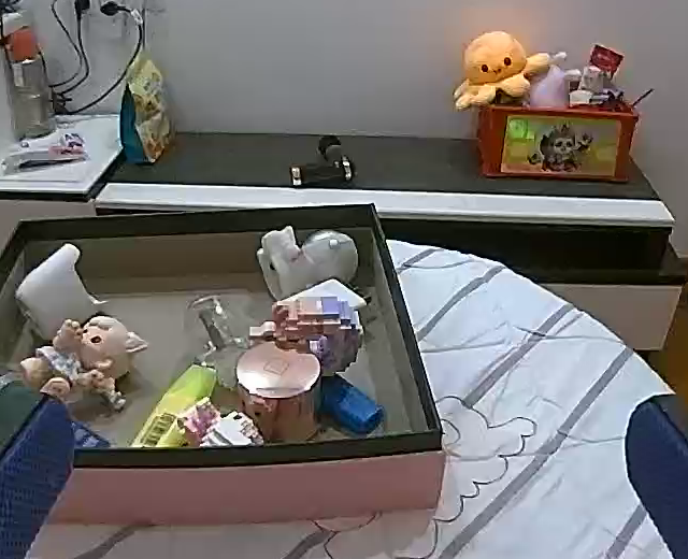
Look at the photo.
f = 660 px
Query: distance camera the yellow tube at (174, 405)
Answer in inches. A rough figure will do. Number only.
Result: 15
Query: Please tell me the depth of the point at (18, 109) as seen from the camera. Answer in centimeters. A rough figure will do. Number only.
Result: 140
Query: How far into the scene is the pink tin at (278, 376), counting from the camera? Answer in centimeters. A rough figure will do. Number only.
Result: 35
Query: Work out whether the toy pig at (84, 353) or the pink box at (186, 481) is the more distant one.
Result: toy pig
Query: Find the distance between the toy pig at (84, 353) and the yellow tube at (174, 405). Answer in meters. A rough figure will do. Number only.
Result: 0.07
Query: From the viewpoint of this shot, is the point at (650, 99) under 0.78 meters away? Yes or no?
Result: No
